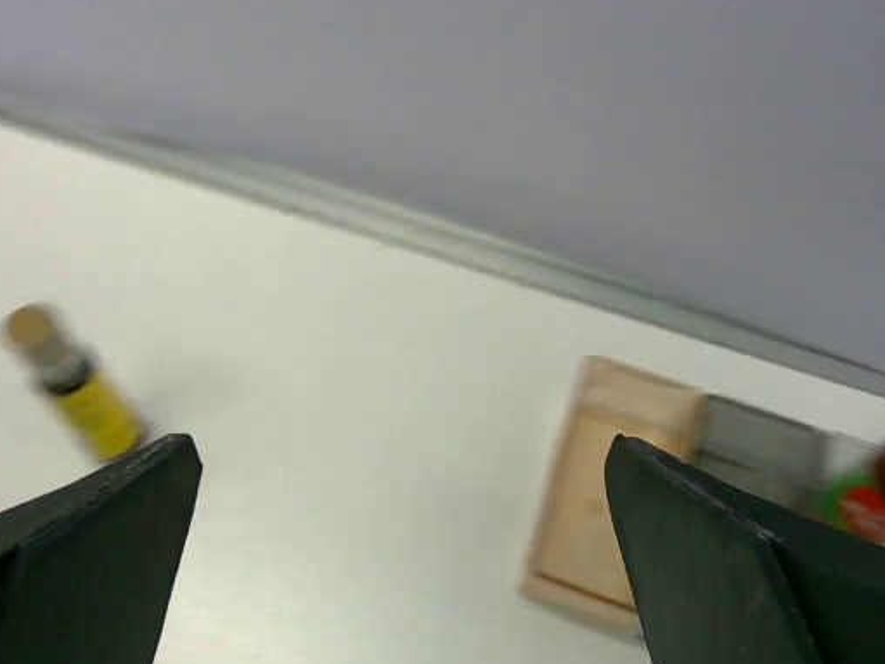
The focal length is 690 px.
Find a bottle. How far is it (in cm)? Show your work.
Location: (66, 373)
Edges: (51, 399), (93, 364)
Span in pixels = √((93 − 51)² + (399 − 364)²) = 55 px
Physical span ≈ 3.1 cm
Distance = focal length × physical span / span in pixels = 690 × 3.1 / 55 = 38.9 cm
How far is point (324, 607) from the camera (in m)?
0.439
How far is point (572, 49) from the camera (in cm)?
43.3
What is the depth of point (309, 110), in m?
0.556
